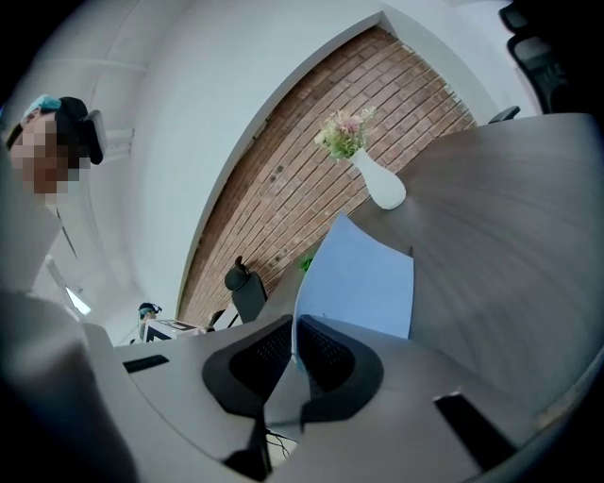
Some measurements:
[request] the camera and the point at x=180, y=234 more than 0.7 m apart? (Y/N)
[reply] Y
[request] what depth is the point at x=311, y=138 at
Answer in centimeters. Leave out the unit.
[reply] 60.7
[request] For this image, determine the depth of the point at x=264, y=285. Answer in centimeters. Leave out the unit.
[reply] 110.9
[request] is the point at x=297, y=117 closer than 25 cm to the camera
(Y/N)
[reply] N
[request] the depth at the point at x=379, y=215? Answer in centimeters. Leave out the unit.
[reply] 42.9
